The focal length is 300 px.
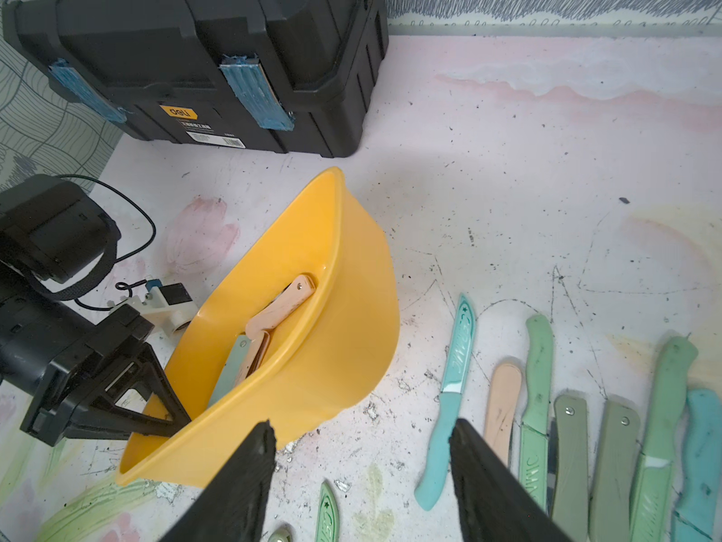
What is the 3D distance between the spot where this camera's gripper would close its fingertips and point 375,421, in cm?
20.3

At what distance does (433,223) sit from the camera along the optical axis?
1.067ft

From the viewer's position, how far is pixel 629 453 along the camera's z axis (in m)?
0.228

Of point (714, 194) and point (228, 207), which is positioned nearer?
point (714, 194)

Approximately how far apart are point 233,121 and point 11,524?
499 millimetres

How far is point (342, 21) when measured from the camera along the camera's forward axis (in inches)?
10.69

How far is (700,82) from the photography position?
0.301 meters

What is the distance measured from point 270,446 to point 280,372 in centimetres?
5.9

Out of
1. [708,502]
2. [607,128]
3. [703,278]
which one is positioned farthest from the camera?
[607,128]

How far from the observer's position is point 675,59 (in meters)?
0.314

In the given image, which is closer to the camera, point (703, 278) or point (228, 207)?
point (703, 278)

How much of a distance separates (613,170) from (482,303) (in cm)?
17.8

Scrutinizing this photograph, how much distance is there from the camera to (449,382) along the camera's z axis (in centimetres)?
27.2

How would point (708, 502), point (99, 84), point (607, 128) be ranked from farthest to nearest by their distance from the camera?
point (99, 84) → point (607, 128) → point (708, 502)

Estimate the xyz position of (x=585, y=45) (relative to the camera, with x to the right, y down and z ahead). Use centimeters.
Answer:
(25.5, -23.9, 34.4)

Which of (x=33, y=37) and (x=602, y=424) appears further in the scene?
(x=33, y=37)

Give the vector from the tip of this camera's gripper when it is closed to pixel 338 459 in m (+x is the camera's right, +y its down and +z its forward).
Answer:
(-0.020, 0.112, 0.185)

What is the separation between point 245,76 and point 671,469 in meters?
0.443

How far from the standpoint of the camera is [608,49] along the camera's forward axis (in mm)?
336

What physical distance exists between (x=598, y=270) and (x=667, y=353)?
7.4cm

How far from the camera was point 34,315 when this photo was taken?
21.7 centimetres

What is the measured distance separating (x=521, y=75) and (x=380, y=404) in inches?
14.78

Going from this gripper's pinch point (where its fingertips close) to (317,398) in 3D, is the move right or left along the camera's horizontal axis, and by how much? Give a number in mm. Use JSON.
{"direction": "left", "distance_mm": 25}

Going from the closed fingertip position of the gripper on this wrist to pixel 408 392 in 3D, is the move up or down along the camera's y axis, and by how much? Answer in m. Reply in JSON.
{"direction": "down", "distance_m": 0.055}

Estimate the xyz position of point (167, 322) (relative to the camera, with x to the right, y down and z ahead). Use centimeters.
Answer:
(-19.8, 4.9, 30.8)

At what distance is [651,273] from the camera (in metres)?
0.264

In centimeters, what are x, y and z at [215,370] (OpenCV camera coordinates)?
(-15.1, 9.5, 31.4)
